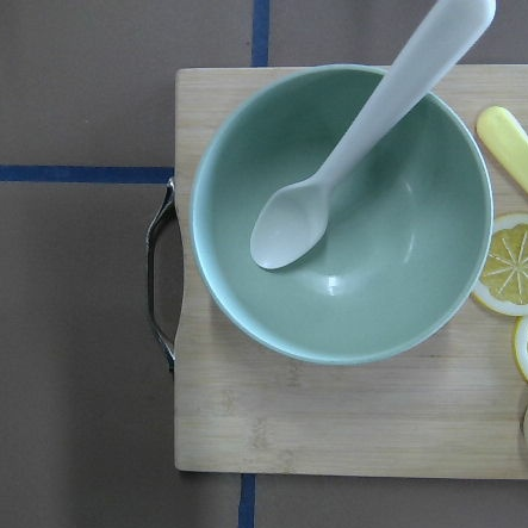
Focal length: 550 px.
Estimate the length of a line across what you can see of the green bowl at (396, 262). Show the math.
True size ≈ 13.5 cm
Edges: (206, 152), (474, 280)
Apparent size = √((474 − 206)² + (280 − 152)²) = 297 px
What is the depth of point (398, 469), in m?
0.327
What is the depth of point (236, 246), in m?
0.288
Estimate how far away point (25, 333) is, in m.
0.348
